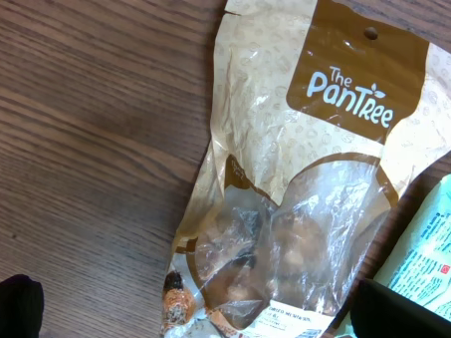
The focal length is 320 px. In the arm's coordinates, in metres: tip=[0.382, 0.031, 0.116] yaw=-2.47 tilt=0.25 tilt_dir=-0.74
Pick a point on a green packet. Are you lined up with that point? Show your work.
Green packet: at (445, 267)
Spot straight below the gripper: (197, 196)
Error right in the picture: about 0.149 m
Error up in the picture: about -0.036 m
Picture right, in the arm's axes = (cos(yaw), sin(yaw)) = (cos(-2.47), sin(-2.47)) = (-0.783, -0.622)
Picture up, in the arm's axes = (-sin(yaw), cos(yaw)) = (0.622, -0.783)
Move = error right * picture right + error up * picture up = 0.149 * (-0.783, -0.622) + (-0.036) * (0.622, -0.783) = (-0.139, -0.064) m
Target = tip + move = (0.382, 0.031) + (-0.139, -0.064) = (0.243, -0.033) m
Distance to move = sqrt((-0.139)^2 + (-0.064)^2) = 0.153 m
Lined up (within 0.02 m)? 0.153 >= 0.02, so no
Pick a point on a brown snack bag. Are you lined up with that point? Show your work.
Brown snack bag: at (343, 101)
Spot straight below the gripper: (197, 196)
Error right in the picture: about 0.074 m
Error up in the picture: about 0.059 m
Picture right, in the arm's axes = (cos(yaw), sin(yaw)) = (cos(-2.47), sin(-2.47)) = (-0.783, -0.622)
Picture up, in the arm's axes = (-sin(yaw), cos(yaw)) = (0.622, -0.783)
Move = error right * picture right + error up * picture up = 0.074 * (-0.783, -0.622) + 0.059 * (0.622, -0.783) = (-0.021, -0.092) m
Target = tip + move = (0.382, 0.031) + (-0.021, -0.092) = (0.361, -0.061) m
Distance to move = sqrt((-0.021)^2 + (-0.092)^2) = 0.094 m
Lined up (within 0.02 m)? 0.094 >= 0.02, so no
